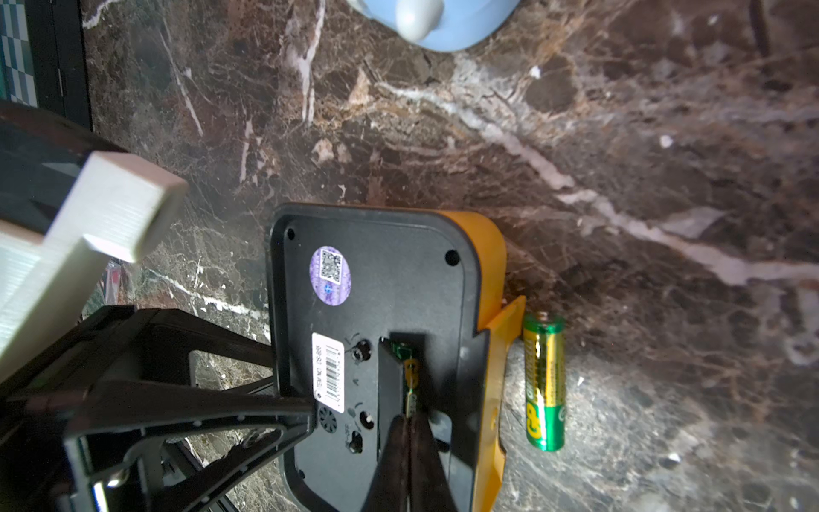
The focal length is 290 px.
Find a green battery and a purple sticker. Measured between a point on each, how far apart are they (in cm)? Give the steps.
Green battery: pixel (541, 324), depth ≈ 10.3 cm
Purple sticker: pixel (331, 280), depth ≈ 11.9 cm
Gap in the image plane ≈ 8.1 cm
Depth gap = 11.9 - 10.3 = 1.6 cm
Total distance = sqrt(gap in the image plane^2 + depth gap^2) = sqrt(8.1^2 + 1.6^2) = 8.3 cm
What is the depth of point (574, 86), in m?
0.10
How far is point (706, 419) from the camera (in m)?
0.09
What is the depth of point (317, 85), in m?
0.15
